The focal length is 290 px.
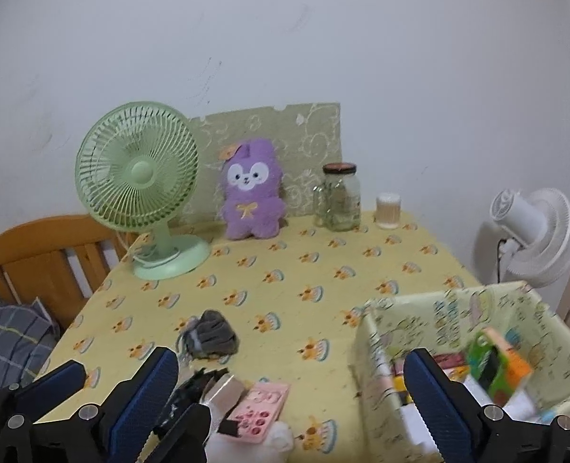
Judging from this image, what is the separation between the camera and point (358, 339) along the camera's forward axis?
25.0 centimetres

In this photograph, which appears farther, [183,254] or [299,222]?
[299,222]

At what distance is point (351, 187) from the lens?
598 millimetres

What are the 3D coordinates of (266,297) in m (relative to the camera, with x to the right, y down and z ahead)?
(-0.029, 0.099, 0.431)

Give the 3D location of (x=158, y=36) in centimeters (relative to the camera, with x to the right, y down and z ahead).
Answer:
(-30.2, -48.5, 54.2)

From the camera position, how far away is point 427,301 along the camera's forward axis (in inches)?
9.32

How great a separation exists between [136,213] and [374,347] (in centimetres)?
40.3

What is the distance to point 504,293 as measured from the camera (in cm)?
23.4

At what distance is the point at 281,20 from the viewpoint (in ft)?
1.80

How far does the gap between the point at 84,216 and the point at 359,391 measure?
31.31 inches

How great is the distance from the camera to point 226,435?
197 millimetres

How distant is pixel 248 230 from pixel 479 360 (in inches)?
19.84

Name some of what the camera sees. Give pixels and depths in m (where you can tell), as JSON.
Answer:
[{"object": "green-orange carton", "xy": [498, 369], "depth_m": 0.196}, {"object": "patterned fabric bin", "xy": [472, 371]}]

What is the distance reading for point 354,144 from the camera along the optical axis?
672 mm

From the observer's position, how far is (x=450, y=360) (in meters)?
0.21

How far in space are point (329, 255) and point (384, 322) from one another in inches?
11.63

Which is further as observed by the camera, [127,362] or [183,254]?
[183,254]
